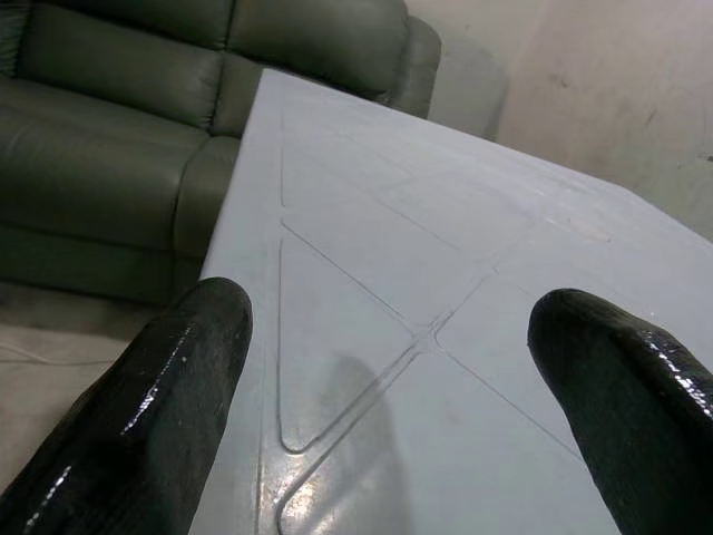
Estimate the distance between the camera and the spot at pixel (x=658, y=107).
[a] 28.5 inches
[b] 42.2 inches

[b]

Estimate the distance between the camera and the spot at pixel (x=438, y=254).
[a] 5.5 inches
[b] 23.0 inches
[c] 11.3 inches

[c]

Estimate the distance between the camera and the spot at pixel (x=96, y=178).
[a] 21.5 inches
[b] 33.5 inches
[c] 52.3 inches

[b]

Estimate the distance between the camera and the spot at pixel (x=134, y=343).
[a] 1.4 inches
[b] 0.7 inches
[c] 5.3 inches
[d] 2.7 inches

[d]

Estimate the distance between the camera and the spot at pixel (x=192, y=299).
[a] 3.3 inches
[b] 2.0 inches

[a]

